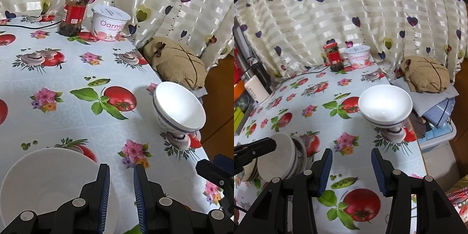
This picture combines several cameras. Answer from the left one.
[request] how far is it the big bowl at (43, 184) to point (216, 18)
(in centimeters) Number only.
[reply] 94.2
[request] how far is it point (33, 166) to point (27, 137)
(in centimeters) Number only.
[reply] 9.8
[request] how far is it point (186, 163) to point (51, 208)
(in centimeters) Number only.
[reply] 24.5
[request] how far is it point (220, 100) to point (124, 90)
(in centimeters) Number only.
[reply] 79.0
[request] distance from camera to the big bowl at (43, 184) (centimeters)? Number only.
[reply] 14.9
